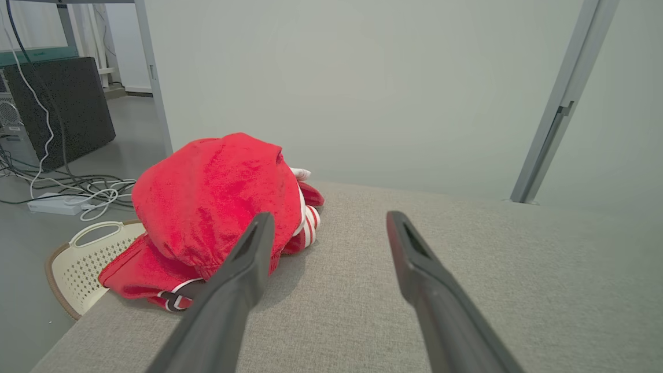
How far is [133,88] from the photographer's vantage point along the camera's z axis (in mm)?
3020

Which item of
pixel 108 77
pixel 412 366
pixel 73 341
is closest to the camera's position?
pixel 412 366

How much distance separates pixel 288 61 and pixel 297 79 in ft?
0.142

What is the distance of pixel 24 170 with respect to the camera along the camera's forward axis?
4.031 ft

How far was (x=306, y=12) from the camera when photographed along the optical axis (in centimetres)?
63.4

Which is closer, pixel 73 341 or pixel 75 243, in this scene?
pixel 73 341

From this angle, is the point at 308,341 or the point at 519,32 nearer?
the point at 308,341

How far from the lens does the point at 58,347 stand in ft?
0.733

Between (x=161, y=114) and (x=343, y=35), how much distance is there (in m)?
0.535

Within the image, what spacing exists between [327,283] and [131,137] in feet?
6.631

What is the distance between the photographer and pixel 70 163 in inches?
54.50

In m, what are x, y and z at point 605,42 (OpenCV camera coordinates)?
(0.581, -0.308, 0.573)

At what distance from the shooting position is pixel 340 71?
0.676 metres

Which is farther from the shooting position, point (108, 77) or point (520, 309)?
point (108, 77)

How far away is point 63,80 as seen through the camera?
130.2 cm

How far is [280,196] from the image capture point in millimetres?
246

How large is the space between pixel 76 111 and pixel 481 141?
1.801 m

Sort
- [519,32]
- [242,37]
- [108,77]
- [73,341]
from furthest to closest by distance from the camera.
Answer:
[108,77], [242,37], [519,32], [73,341]

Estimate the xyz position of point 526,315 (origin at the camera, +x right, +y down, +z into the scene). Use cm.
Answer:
(17.6, 11.6, 24.2)

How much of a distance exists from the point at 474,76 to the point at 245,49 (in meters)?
0.532

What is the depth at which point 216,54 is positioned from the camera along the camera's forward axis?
69.8cm

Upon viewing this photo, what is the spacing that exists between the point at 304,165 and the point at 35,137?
4.181 ft

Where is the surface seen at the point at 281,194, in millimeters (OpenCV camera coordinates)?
(-44, 7, 248)
